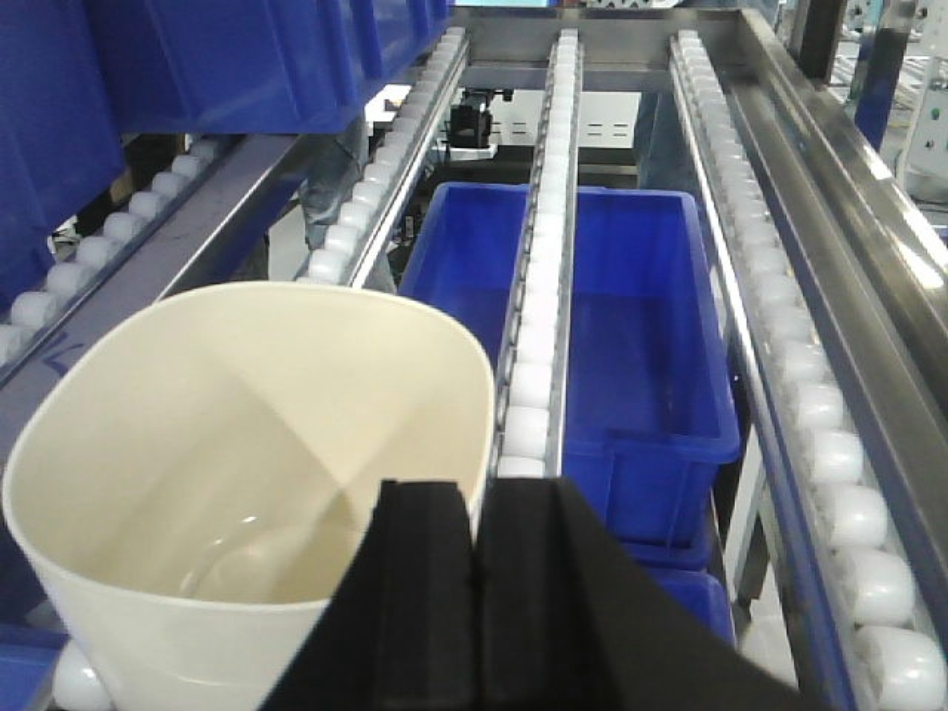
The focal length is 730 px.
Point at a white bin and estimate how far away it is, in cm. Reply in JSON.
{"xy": [221, 445], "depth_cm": 28.9}
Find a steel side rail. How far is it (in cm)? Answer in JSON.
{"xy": [845, 252], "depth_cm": 49.5}
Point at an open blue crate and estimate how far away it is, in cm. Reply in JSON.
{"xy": [637, 341], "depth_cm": 90.8}
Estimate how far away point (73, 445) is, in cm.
22.2
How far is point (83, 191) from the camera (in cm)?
54.3
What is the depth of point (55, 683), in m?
0.276
